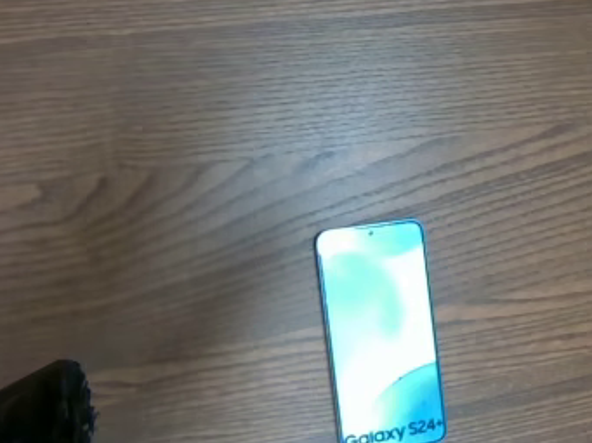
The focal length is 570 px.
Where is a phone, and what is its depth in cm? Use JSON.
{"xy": [377, 336], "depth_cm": 38.9}
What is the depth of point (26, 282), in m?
0.351
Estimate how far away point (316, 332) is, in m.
0.388
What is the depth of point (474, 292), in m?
0.413
